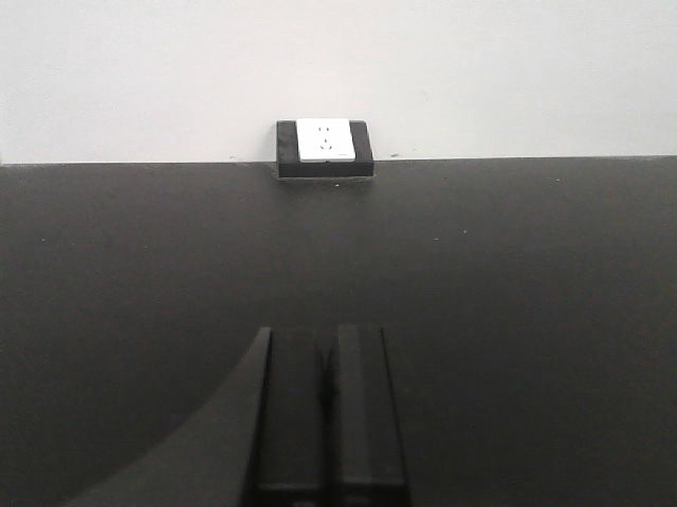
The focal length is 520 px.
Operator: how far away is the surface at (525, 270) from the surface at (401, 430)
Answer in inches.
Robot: Just about 19.3 inches.
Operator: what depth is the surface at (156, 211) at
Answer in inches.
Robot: The depth is 25.6 inches.
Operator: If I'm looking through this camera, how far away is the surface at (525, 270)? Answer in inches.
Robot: I'd estimate 21.2 inches.
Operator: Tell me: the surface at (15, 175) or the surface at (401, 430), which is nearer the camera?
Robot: Going with the surface at (401, 430).
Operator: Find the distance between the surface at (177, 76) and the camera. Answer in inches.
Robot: The surface at (177, 76) sits about 31.2 inches away.
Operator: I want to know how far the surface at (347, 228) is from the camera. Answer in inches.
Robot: I'd estimate 24.5 inches.
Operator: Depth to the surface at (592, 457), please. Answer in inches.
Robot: Roughly 12.5 inches from the viewpoint.
